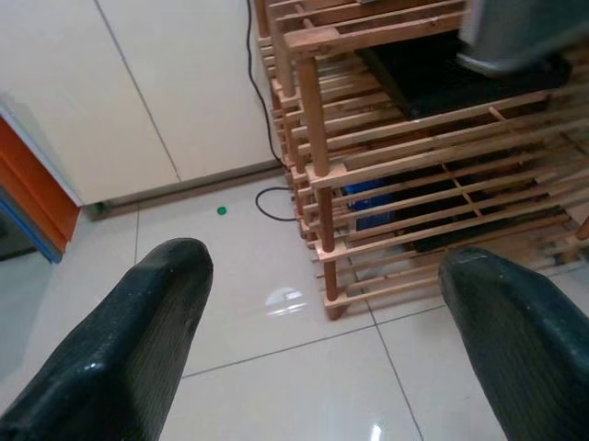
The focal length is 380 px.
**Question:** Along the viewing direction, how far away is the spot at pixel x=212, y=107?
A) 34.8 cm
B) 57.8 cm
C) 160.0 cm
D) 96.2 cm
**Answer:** D

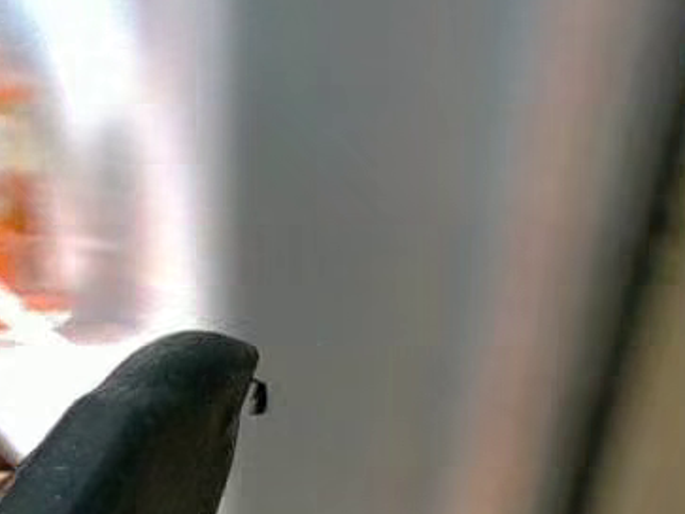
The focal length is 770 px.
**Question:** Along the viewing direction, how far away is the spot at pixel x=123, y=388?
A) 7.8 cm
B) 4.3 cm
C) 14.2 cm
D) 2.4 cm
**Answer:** A

